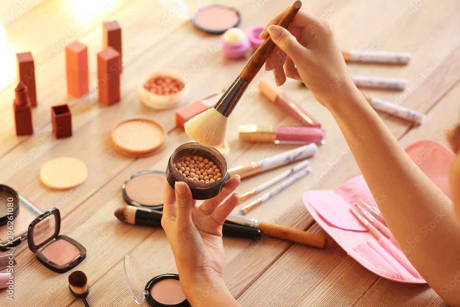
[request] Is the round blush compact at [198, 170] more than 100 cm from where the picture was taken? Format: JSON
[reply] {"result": false}
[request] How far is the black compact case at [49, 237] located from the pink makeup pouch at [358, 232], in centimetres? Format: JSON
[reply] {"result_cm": 34.6}
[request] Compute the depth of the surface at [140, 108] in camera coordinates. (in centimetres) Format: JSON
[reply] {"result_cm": 96.1}
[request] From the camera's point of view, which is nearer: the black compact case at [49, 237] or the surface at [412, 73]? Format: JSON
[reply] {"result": "black compact case at [49, 237]"}
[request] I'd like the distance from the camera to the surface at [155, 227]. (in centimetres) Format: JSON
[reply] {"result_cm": 80.2}
